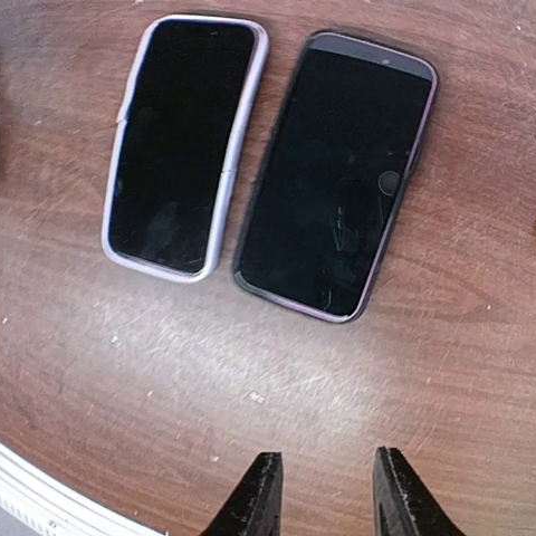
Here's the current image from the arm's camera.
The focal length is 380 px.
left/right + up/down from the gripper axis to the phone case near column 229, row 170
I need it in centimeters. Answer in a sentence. The in-plane displacement from the gripper axis to the phone case near column 229, row 170 amounts to 5 cm left and 6 cm up.
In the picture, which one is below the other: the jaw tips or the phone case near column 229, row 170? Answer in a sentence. In the picture, the jaw tips are below the phone case near column 229, row 170.
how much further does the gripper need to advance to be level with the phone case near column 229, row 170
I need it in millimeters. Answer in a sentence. The phone case near column 229, row 170 lies ahead of the gripper tips, along the gripper axis, by 132 mm.
